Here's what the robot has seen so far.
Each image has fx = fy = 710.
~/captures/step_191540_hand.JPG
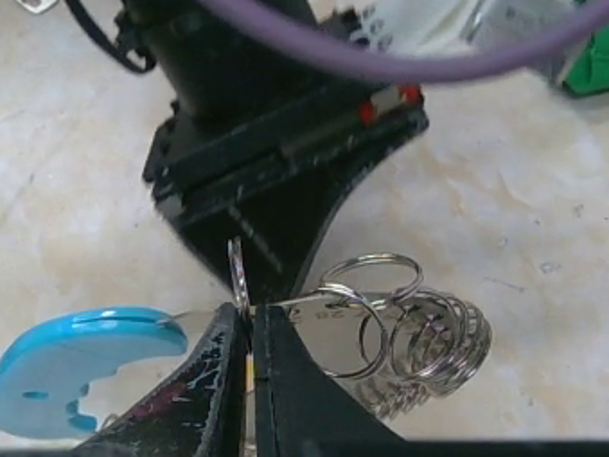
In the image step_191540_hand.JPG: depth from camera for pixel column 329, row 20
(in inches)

10.7

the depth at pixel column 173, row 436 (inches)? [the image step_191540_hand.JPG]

3.1

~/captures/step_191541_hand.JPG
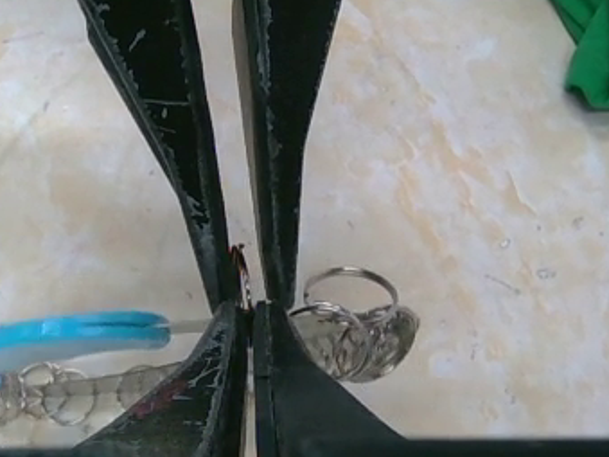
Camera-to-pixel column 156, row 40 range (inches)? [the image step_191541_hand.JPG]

4.5

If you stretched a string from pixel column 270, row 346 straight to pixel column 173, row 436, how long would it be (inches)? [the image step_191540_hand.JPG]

1.5

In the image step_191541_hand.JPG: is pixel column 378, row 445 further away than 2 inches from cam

No.

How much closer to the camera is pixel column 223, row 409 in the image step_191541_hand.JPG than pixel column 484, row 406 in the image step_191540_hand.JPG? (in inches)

8.6

